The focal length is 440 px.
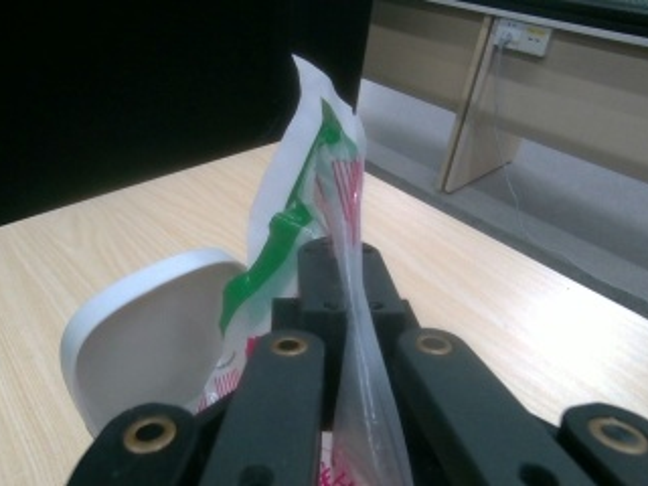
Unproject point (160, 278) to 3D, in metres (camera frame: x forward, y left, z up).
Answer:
(0.139, 0.053, -0.012)

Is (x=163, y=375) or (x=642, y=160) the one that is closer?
(x=163, y=375)

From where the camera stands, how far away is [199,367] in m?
0.18

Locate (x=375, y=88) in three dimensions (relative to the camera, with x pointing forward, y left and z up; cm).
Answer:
(247.4, -28.3, 86.2)

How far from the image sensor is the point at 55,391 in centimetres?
29.3

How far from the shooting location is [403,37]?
1.67 m

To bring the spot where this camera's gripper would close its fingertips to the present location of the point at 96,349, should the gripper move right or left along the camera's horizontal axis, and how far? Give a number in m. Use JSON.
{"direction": "left", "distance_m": 0.071}

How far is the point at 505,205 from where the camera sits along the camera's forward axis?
1.80 metres

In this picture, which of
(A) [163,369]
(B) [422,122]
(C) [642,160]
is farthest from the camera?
(B) [422,122]

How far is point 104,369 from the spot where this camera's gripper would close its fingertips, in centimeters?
8.3

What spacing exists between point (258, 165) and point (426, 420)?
0.55m

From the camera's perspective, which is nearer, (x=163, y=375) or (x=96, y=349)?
(x=96, y=349)

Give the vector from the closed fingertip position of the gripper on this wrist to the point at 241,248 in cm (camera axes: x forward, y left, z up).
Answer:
(32.6, 8.4, 0.1)

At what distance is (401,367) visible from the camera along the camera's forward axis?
0.07 m

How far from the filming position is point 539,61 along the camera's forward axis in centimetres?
138.2

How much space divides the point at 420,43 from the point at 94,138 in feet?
4.33

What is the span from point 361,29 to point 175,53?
58.2 cm

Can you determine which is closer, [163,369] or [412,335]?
[412,335]

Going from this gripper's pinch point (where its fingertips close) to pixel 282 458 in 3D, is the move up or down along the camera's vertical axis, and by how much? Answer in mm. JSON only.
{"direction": "down", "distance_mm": 18}

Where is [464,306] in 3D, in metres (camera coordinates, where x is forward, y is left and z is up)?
(0.410, -0.127, -0.058)

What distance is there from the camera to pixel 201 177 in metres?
0.54

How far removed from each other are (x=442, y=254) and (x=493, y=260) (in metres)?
0.05

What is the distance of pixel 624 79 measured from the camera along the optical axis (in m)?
1.26

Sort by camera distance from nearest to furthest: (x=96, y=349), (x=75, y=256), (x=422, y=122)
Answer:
(x=96, y=349) < (x=75, y=256) < (x=422, y=122)

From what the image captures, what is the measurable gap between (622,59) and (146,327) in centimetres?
149.4

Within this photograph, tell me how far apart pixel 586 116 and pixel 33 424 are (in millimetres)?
1547

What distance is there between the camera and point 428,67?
1.64 metres
